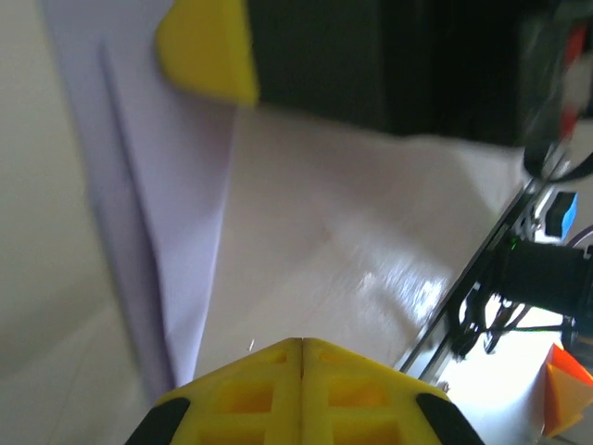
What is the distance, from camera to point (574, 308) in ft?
0.949

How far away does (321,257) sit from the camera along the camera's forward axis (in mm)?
175

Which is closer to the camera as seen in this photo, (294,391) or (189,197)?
(294,391)

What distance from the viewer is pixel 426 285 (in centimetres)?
26.1

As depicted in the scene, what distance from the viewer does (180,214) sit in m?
0.122

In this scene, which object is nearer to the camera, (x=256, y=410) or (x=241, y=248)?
(x=256, y=410)

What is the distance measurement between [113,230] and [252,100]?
58 mm

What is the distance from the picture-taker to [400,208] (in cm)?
22.0

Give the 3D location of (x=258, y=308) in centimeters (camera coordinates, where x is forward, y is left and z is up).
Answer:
(15.2, 1.6, -3.6)

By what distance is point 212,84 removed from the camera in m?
0.094

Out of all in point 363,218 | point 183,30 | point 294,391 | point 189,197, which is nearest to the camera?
point 294,391

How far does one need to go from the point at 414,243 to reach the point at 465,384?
0.641 ft

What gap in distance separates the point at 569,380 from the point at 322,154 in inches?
26.49

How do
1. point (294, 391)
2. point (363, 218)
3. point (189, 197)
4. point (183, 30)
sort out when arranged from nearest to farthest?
point (294, 391)
point (183, 30)
point (189, 197)
point (363, 218)

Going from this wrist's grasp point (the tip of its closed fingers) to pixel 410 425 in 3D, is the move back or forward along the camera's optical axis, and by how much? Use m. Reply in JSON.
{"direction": "back", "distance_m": 0.038}

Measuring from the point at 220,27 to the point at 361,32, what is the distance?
33mm

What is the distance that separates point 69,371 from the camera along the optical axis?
0.105m

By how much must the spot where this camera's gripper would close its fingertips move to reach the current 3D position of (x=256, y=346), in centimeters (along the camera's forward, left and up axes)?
(6.1, 1.9, -1.8)

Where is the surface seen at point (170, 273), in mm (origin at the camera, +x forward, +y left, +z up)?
(123, 43, -17)

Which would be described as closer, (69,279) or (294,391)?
(294,391)

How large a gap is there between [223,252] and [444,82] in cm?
9.1

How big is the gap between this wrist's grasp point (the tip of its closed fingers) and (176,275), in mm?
55

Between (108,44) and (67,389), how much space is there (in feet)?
0.326

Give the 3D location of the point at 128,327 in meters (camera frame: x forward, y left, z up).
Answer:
(0.115, 0.054, -0.034)

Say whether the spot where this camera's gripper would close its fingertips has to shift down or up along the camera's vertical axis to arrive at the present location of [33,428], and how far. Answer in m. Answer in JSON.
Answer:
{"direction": "down", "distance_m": 0.023}

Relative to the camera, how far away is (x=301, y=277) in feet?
0.551

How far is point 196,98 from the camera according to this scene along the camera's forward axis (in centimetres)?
12.0
